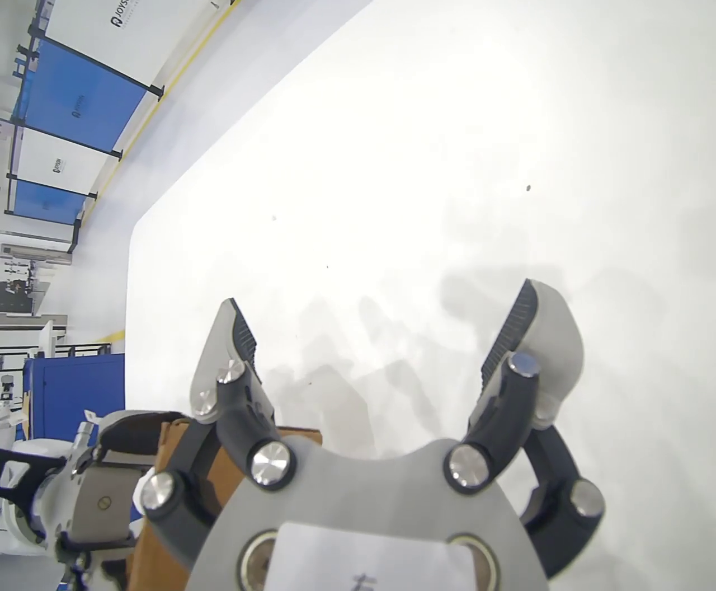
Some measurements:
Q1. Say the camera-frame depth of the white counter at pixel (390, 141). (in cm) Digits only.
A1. 22.8

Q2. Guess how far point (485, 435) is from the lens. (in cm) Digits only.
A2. 6.1

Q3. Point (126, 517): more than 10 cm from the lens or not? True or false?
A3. True.

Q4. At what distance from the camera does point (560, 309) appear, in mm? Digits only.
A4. 79

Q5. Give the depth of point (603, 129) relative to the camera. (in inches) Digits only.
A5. 5.9

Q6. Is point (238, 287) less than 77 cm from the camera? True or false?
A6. True.

